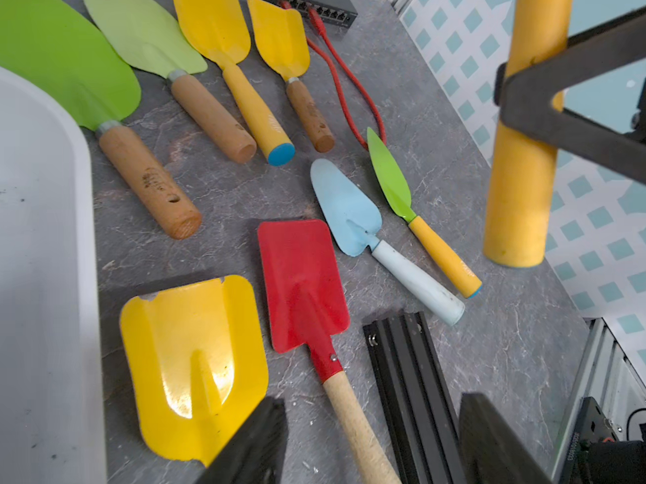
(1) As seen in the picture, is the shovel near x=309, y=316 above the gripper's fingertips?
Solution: yep
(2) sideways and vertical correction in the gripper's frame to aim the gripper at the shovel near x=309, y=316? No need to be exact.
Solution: left: 4 centimeters and down: 8 centimeters
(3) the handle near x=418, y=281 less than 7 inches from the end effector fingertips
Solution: nope
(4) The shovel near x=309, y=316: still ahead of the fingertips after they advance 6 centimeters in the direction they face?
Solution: yep
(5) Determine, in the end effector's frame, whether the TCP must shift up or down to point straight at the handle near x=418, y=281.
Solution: down
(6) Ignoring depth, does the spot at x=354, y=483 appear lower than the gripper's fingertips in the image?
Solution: yep
